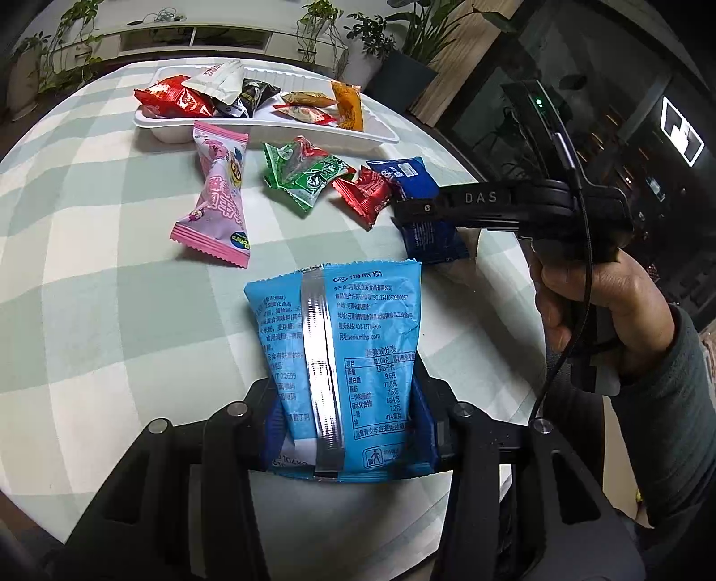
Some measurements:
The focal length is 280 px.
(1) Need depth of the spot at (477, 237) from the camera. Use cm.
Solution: 20.9
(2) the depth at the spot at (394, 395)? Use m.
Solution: 0.087
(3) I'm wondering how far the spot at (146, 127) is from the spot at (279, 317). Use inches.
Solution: 7.4
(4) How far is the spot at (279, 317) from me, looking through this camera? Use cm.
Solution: 9.2
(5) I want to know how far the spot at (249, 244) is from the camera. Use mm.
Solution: 154
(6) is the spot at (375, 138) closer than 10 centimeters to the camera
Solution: no
